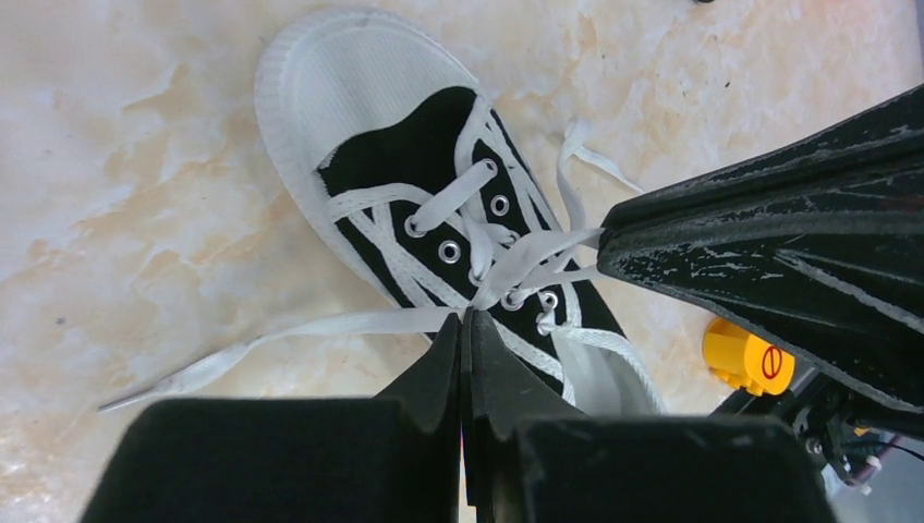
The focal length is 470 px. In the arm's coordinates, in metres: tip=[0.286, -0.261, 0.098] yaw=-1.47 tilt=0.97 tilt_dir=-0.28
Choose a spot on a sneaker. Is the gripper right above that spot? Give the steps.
Sneaker: at (402, 169)
Spot straight below the gripper: (426, 312)
Gap right in the picture: about -0.009 m
Gap up in the picture: about 0.054 m
Picture right, in the arm's axes = (cos(yaw), sin(yaw)) = (cos(-1.47), sin(-1.47)) = (0.101, -0.995)
Picture up, in the arm's axes = (-sin(yaw), cos(yaw)) = (0.995, 0.101)
Move = gap right * picture right + gap up * picture up = -0.009 * (0.101, -0.995) + 0.054 * (0.995, 0.101) = (0.053, 0.014) m
Target = tip + move = (0.286, -0.261) + (0.053, 0.014) = (0.339, -0.247) m
Length of the move = sqrt(0.053^2 + 0.014^2) = 0.055 m
Lined up (within 0.02 m)? 0.055 >= 0.02, so no
